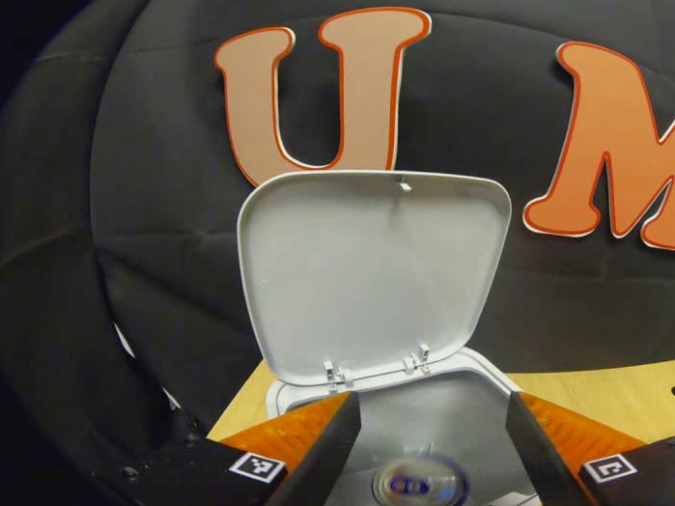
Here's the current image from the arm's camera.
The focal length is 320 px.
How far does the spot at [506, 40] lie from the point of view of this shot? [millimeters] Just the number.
263
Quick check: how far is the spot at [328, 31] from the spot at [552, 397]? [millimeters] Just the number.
842
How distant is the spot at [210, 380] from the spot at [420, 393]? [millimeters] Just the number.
628
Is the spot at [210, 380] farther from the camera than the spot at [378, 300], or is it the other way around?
spot at [210, 380]
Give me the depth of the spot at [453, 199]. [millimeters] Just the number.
218
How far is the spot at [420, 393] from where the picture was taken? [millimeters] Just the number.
336
